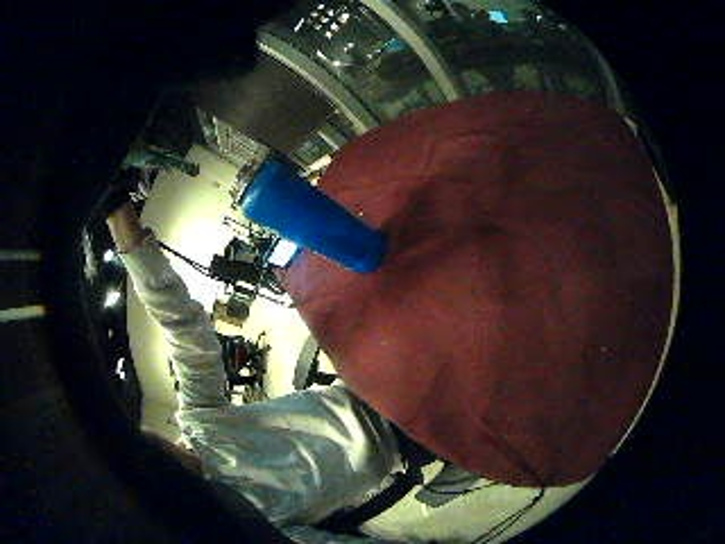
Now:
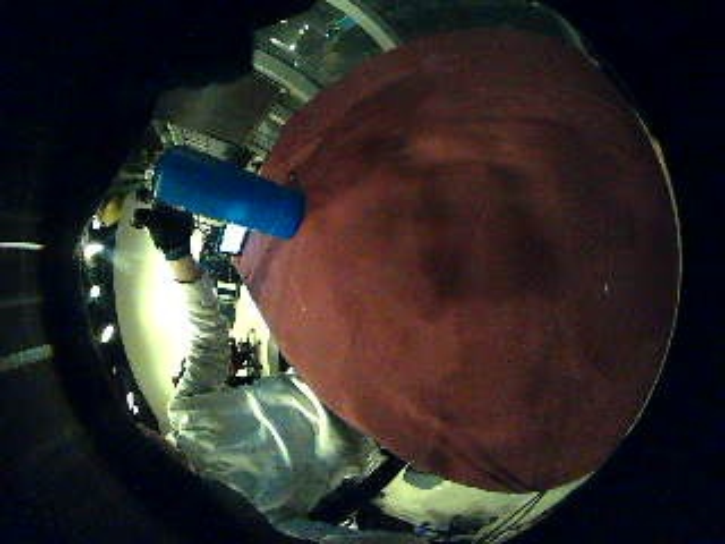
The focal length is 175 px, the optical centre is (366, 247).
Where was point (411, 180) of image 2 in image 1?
[498, 270]
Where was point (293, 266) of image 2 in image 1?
[376, 304]
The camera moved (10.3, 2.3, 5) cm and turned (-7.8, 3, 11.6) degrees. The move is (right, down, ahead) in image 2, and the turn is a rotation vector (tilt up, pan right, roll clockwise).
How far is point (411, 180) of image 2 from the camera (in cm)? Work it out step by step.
In image 1: (498, 270)
Lens distortion: too large to triangulate
Estimated depth: about 11.9 cm
